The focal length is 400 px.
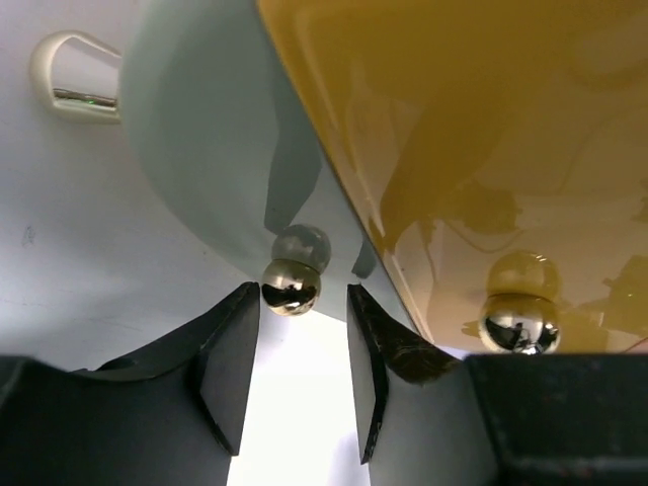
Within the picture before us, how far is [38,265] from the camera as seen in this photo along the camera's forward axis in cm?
12.5

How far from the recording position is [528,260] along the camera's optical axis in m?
0.099

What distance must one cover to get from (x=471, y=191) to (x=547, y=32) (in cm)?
3.4

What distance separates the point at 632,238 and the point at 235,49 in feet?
0.289

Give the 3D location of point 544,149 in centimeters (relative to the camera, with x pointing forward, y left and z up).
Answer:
(6.7, -3.9, 1.7)

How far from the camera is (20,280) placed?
12.0 cm

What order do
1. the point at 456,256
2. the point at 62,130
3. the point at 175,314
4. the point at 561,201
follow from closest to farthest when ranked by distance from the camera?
the point at 561,201, the point at 456,256, the point at 62,130, the point at 175,314

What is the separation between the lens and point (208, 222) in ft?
0.426

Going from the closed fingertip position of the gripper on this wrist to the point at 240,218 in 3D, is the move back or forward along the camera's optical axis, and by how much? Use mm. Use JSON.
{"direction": "back", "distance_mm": 28}

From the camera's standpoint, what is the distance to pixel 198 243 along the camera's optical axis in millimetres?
190

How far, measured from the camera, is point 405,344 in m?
0.087

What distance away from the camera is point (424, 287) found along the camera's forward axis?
0.420 feet

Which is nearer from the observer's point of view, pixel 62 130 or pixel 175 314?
pixel 62 130

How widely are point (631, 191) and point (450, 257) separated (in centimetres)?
4.3

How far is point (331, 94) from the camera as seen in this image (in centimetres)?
6.5

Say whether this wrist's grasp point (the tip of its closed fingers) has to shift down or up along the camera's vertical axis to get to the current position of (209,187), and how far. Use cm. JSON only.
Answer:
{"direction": "up", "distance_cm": 3.3}

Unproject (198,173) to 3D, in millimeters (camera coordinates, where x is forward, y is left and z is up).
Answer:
(103, 31, 19)

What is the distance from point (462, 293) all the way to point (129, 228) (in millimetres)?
124

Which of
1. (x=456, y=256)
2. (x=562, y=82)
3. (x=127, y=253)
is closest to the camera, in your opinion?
(x=562, y=82)

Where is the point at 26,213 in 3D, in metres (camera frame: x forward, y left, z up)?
(0.120, 0.089, 0.010)

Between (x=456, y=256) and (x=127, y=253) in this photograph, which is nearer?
(x=456, y=256)

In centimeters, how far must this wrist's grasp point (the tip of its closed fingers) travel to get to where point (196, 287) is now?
6.8

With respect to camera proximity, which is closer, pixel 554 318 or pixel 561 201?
pixel 561 201

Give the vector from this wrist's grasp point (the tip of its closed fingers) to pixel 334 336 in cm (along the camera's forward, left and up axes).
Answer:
(21.8, -2.2, -6.6)

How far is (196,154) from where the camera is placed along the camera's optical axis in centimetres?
9.6

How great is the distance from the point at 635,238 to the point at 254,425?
0.232 m

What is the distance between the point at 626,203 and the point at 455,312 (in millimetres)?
73
